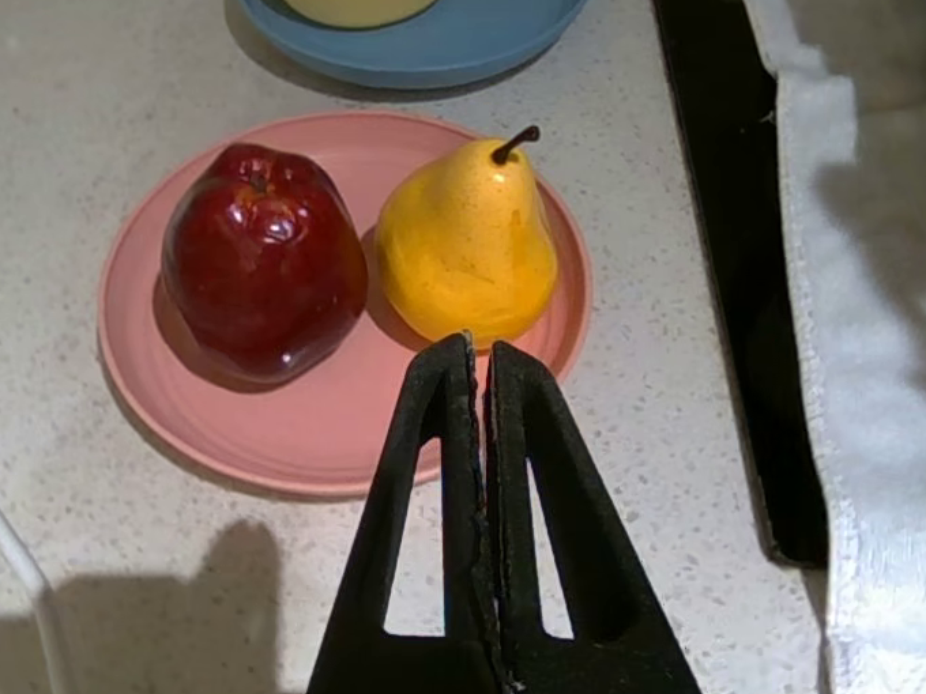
Question: If the apple were picked up and set down at the pear, which way would it have moved across the image: left or right?
Answer: Right.

Question: Which way does the pink plate at (292, 437) have to go in the picture to reach the pear? Up or down?
Answer: Up.

Question: To reach the pink plate at (292, 437), does the pear need to go left or right, judging by the image?
Answer: Left.

Question: Is the apple narrow enough for the fingers, given they open to 0.03 m? Answer yes or no.
Answer: No.

Question: To be placed on the pink plate at (292, 437), does the apple have to go down or up in the frame?
Answer: Down.

